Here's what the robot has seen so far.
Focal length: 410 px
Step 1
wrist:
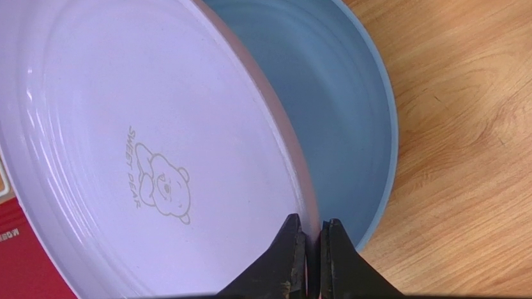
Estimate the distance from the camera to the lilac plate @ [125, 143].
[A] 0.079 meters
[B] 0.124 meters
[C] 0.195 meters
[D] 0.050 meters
[C]
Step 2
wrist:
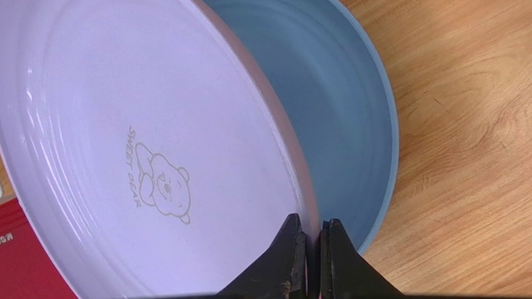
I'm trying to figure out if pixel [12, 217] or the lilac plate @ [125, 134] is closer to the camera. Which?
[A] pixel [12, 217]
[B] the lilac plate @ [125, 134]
[B]
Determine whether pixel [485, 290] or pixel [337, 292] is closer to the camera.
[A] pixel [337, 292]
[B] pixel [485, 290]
[A]
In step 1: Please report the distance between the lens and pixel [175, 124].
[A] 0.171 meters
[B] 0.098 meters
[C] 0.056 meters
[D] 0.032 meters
[A]
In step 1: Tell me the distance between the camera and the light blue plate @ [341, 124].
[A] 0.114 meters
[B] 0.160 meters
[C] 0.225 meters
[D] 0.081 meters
[C]
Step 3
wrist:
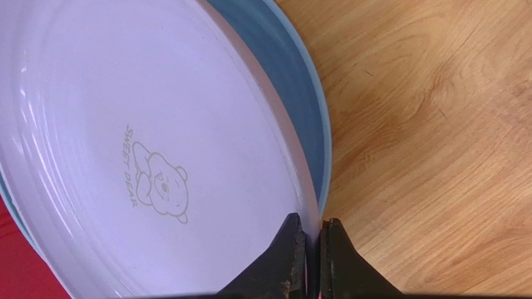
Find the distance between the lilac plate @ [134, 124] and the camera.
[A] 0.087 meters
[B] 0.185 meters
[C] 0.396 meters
[B]
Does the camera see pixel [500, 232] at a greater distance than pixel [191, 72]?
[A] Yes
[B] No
[A]
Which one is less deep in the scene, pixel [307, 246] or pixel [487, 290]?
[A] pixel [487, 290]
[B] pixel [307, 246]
[B]
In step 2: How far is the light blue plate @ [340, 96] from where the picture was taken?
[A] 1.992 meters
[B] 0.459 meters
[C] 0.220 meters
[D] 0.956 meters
[C]
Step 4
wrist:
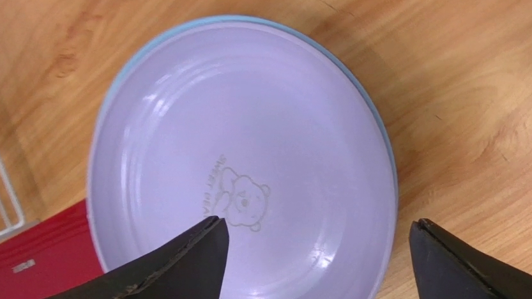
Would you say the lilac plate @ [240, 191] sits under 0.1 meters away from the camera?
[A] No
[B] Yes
[A]
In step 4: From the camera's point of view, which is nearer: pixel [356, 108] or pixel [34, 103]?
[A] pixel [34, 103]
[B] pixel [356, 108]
[B]
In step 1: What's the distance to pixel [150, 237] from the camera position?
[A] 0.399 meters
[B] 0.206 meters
[B]
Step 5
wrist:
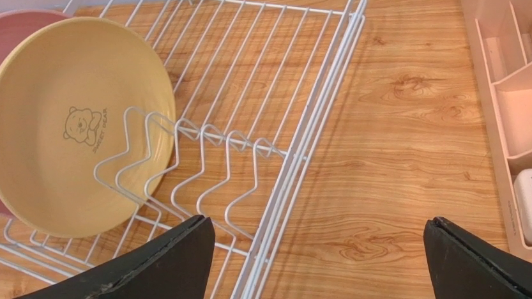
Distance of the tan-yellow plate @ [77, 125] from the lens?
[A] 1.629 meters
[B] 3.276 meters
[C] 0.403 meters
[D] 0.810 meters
[C]
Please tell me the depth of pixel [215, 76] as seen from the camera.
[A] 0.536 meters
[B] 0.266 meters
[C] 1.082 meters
[A]
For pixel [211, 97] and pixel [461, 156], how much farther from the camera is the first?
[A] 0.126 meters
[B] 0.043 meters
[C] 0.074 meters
[A]
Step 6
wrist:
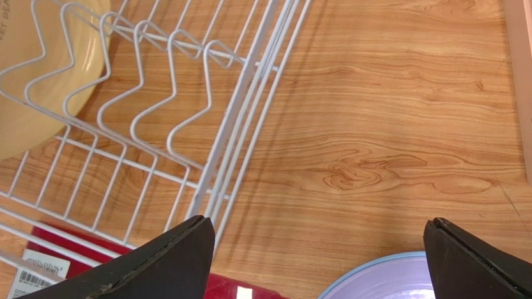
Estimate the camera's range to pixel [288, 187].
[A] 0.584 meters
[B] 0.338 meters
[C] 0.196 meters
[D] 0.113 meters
[B]
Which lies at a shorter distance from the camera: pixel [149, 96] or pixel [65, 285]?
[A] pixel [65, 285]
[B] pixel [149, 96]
[A]
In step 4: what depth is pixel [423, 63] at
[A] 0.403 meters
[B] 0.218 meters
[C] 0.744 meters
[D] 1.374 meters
[B]
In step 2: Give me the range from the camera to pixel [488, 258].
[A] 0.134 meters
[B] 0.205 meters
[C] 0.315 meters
[B]
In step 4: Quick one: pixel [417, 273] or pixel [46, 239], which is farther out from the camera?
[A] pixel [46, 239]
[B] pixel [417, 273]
[A]
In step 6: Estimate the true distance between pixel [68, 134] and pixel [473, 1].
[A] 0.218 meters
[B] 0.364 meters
[B]
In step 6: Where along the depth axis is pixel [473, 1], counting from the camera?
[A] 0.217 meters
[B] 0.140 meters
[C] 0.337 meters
[C]
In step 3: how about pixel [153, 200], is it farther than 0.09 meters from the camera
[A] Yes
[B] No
[A]
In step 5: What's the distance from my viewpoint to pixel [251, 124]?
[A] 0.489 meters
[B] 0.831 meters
[A]
